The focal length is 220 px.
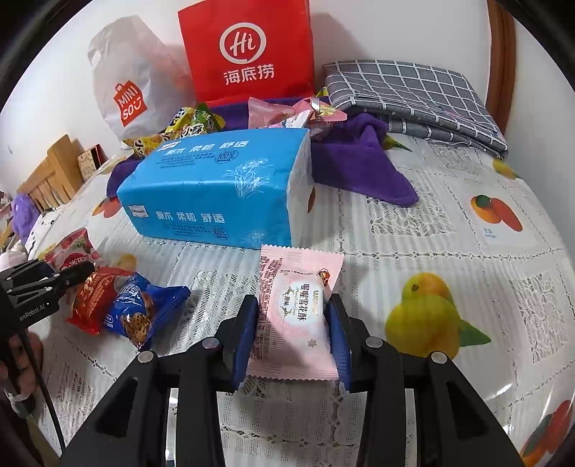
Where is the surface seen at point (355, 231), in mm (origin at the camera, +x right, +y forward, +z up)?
(48, 161, 9)

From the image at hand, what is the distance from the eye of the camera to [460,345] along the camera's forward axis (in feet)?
0.310

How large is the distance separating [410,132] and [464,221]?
18.0 centimetres

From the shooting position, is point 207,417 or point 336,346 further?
point 336,346

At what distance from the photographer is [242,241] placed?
15.3 centimetres

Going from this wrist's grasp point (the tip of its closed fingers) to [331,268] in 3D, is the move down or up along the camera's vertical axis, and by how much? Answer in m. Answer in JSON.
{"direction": "up", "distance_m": 0.023}

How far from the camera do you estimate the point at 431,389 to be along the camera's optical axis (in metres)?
0.050

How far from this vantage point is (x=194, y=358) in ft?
0.215

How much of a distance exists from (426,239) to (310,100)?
0.657ft

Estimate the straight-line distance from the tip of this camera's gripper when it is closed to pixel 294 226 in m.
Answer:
0.048

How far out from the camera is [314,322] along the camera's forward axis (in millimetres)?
99

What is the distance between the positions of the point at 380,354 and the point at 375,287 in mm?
67

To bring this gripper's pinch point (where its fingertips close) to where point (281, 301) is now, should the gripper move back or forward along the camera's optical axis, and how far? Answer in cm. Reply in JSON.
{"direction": "back", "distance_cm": 2.1}

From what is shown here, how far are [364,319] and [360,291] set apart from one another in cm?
1.8

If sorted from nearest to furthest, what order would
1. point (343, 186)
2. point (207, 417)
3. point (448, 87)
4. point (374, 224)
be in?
point (207, 417) < point (374, 224) < point (343, 186) < point (448, 87)

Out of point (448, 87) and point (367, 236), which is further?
point (448, 87)

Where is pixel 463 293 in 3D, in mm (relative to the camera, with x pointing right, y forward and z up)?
(119, 116, -34)

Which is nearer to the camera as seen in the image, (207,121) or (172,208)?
(172,208)

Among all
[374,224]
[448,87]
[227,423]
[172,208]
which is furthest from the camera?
[448,87]

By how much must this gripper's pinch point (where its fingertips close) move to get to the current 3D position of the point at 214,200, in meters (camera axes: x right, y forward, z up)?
(-0.050, 0.002, 0.064)

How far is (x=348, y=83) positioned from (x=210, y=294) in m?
0.363

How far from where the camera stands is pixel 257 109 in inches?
8.72

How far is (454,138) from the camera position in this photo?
0.249 m

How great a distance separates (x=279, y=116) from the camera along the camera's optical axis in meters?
0.228

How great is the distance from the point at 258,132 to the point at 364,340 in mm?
159

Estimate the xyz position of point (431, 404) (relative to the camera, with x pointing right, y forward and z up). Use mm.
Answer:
(44, 46, -51)

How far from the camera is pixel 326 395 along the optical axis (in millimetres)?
91
